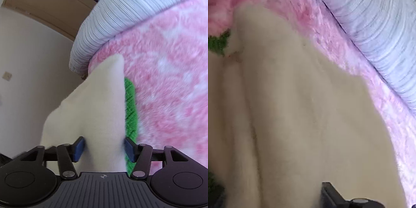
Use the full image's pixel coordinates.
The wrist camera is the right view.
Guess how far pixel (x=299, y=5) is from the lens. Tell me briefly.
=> Depth: 47.7 centimetres.
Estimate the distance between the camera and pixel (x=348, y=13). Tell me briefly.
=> Approximately 55.7 centimetres.
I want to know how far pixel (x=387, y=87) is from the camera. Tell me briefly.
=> It's 69.3 centimetres away.
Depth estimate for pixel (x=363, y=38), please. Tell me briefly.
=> It's roughly 60.1 centimetres from the lens.
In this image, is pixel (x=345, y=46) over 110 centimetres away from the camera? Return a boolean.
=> False
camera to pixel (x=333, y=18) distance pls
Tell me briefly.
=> Approximately 57.7 centimetres.
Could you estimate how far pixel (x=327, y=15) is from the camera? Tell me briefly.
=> Estimated at 55.9 centimetres.
